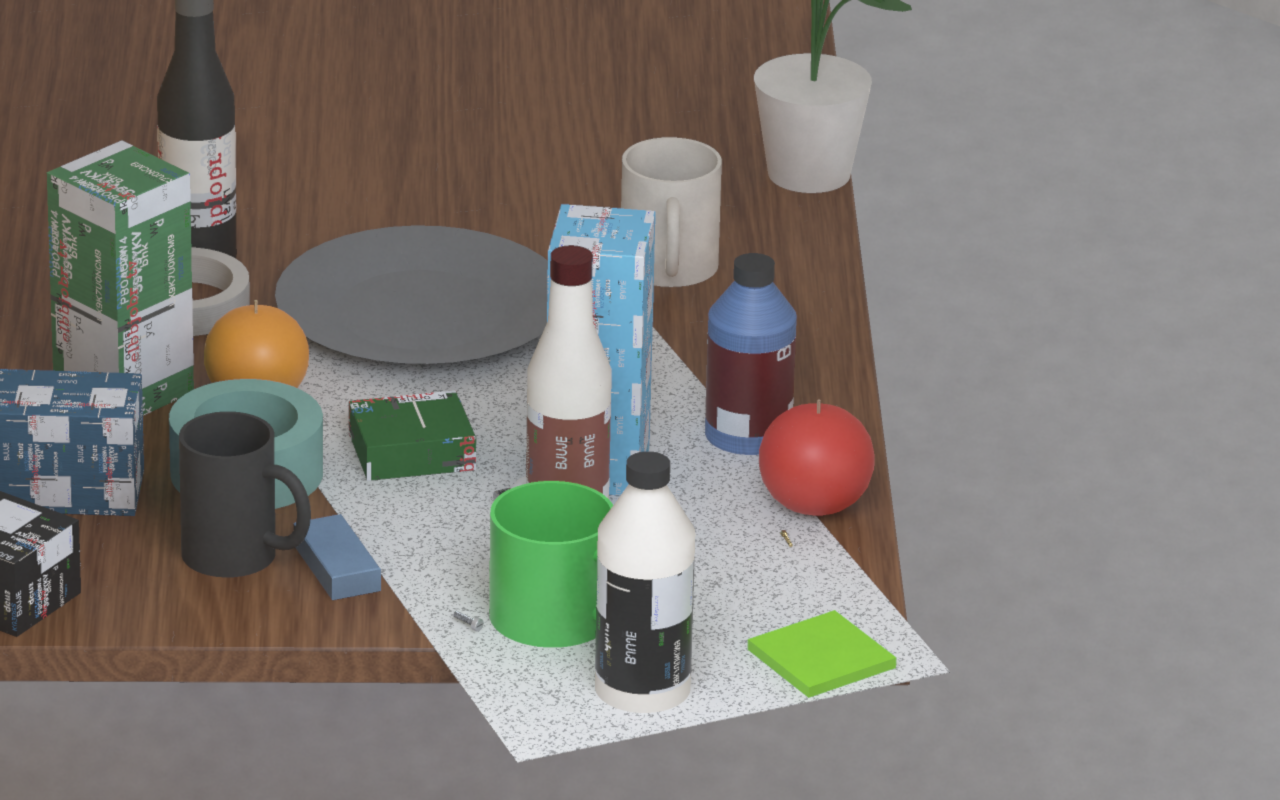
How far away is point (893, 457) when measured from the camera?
6.238 m

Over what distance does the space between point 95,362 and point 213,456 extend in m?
0.256

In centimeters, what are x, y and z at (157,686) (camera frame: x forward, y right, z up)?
(580.6, -48.0, -28.5)

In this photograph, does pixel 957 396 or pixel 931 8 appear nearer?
pixel 957 396

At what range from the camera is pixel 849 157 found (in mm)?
4702

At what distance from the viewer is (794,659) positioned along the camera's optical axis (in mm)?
4064

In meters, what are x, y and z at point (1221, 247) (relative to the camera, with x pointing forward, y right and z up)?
(6.675, 0.665, 0.174)

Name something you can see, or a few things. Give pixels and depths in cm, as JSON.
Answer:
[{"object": "block", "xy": [339, 558], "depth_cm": 415.0}, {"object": "bolt", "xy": [469, 620], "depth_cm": 410.5}]

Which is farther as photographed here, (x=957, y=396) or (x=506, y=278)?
(x=957, y=396)

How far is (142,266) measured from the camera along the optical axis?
4.302 meters

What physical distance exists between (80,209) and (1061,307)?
242.1cm

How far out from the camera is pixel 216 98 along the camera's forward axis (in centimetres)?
450.0

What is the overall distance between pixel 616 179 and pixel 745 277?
458 millimetres

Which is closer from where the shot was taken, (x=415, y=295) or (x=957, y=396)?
(x=415, y=295)

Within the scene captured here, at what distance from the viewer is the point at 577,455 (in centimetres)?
415.2

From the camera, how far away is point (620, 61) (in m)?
4.907

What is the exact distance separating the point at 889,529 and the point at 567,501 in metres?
0.260

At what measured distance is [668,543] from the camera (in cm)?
395.8
